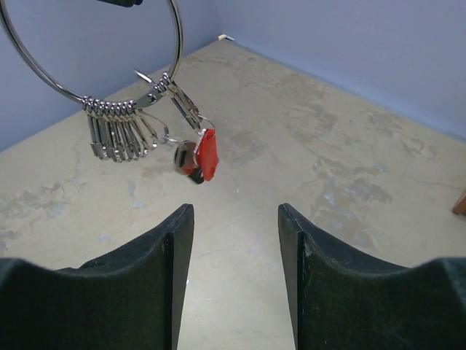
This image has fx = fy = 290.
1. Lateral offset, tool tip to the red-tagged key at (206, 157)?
2.1 centimeters to the left
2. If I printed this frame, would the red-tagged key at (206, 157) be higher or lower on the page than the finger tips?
Higher
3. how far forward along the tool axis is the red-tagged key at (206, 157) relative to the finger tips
About 5.6 centimeters
